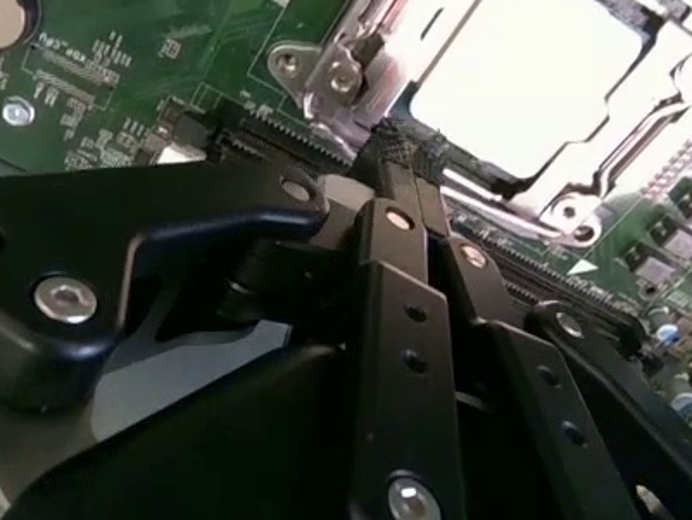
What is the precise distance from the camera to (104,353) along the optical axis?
71mm

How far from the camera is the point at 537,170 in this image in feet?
0.561

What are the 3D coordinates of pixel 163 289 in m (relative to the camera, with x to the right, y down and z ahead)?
(-0.026, 0.004, 0.096)

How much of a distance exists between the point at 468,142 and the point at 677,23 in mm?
53

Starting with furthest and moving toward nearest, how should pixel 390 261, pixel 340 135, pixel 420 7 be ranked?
1. pixel 340 135
2. pixel 420 7
3. pixel 390 261

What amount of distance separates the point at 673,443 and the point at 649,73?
9.3cm

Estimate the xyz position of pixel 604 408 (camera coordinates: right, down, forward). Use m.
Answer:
(0.039, 0.022, 0.105)

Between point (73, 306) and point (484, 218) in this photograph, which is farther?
point (484, 218)

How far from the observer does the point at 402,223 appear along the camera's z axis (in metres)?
0.120

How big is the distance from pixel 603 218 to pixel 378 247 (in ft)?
0.344

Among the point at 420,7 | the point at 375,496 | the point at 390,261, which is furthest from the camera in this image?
the point at 420,7

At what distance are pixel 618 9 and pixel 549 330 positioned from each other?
0.081m

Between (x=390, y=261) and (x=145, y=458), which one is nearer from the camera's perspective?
(x=145, y=458)

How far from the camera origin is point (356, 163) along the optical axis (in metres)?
0.153

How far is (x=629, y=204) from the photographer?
18.6 centimetres

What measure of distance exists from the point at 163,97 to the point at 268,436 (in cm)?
11.7

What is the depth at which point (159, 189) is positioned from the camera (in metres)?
0.096

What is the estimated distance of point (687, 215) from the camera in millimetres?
181

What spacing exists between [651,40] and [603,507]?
117mm

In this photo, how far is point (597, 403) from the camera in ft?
0.347

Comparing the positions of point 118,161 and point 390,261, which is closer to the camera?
point 390,261

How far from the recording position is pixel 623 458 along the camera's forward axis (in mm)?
100

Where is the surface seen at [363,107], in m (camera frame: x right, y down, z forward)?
(0.004, -0.036, 0.162)
